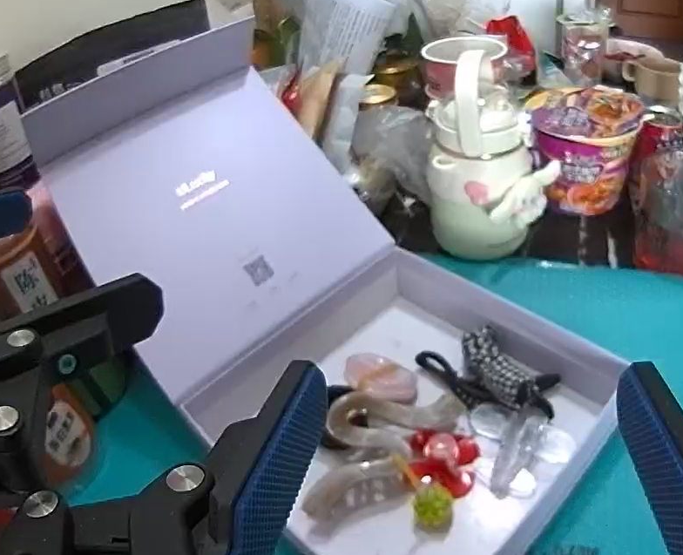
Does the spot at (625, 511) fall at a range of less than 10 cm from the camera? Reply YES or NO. NO.
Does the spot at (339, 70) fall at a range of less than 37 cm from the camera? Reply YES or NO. NO.
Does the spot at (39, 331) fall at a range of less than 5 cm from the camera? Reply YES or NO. NO.
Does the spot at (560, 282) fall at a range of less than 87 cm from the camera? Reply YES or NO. YES.
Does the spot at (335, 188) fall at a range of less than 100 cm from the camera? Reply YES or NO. YES.
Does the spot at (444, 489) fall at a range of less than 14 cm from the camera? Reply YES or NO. NO.
